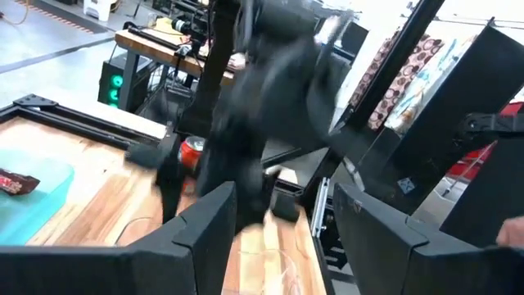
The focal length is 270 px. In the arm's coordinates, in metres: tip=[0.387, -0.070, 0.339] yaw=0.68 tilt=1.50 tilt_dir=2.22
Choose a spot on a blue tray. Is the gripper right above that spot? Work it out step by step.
Blue tray: at (22, 224)
Going straight down, the gripper lands: below the picture
Offset right in the picture ~ -0.242 m
Offset up in the picture ~ 0.188 m
Picture right, in the arm's axes = (cos(yaw), sin(yaw)) = (cos(0.68), sin(0.68)) = (0.778, 0.629)
Picture up, in the arm's axes = (-sin(yaw), cos(yaw)) = (-0.629, 0.778)
Move = offset right * picture right + offset up * picture up = -0.242 * (0.778, 0.629) + 0.188 * (-0.629, 0.778) = (-0.307, -0.006) m
New position = tip + move = (0.387, -0.070) + (-0.307, -0.006) = (0.080, -0.076) m
Distance to move = sqrt((-0.307)**2 + (-0.006)**2) = 0.307 m
Lined up (within 0.02 m)? 0.307 >= 0.02, so no
